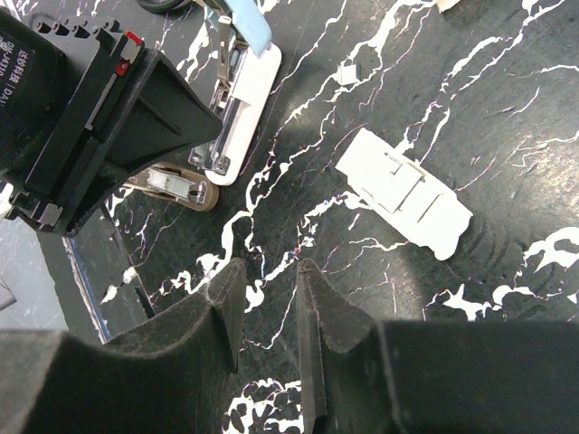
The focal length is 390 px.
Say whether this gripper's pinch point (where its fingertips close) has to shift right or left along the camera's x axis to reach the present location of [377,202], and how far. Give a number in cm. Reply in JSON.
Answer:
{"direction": "right", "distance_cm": 5.7}

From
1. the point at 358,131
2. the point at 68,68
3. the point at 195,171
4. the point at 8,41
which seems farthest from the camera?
the point at 195,171

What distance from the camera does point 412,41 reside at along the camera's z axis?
8.69 inches

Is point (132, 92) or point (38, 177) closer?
point (38, 177)

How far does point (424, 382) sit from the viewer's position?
0.102ft

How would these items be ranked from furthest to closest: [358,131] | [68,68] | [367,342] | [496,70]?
[358,131] → [496,70] → [68,68] → [367,342]

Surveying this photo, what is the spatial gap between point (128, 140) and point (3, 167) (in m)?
0.059

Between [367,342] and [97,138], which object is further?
[97,138]

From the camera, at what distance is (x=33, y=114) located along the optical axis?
6.28 inches

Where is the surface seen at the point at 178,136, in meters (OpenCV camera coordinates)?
(-0.065, -0.047, 0.231)

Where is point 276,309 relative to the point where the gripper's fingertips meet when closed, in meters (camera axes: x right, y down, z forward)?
(-0.001, 0.044, 0.116)

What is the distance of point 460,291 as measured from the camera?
20.0cm

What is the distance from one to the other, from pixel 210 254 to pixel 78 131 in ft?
0.499

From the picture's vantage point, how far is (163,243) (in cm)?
33.5

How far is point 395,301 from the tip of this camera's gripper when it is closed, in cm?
10.1

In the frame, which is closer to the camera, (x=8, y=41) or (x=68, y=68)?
(x=8, y=41)

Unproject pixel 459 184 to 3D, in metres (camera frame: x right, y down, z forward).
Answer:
(0.088, -0.017, 0.203)

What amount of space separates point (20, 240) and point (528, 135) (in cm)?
55.6

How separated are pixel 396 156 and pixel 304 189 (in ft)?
0.216

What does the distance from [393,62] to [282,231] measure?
12.4cm

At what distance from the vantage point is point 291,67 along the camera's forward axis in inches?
10.53

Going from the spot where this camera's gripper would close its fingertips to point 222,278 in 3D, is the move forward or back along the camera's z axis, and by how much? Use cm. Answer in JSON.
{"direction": "back", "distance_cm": 2.9}

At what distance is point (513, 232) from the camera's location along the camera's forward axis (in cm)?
18.8

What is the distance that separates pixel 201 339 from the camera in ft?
0.255

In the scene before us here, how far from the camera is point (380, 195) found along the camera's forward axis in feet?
0.711

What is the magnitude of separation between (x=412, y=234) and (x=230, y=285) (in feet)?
0.411

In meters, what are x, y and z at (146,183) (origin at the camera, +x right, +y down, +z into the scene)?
(-0.115, -0.026, 0.315)
